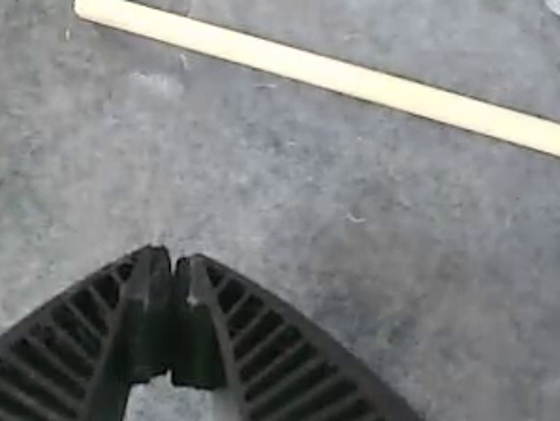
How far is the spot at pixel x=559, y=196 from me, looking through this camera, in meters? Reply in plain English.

The spot at pixel x=559, y=196 has a depth from the camera of 0.161 meters.

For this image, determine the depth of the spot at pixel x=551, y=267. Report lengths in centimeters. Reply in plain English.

In this image, the depth of the spot at pixel x=551, y=267 is roughly 16.0 centimeters.

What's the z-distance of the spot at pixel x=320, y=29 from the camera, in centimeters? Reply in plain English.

The camera is separated from the spot at pixel x=320, y=29 by 16.6 centimeters.

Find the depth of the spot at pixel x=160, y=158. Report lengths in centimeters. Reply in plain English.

The range from the camera to the spot at pixel x=160, y=158 is 16.5 centimeters.

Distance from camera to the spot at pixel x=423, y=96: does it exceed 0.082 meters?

Yes.

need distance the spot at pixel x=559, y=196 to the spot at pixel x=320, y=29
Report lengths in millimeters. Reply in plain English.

As the crow flies, the spot at pixel x=559, y=196 to the spot at pixel x=320, y=29 is 54 millimeters.

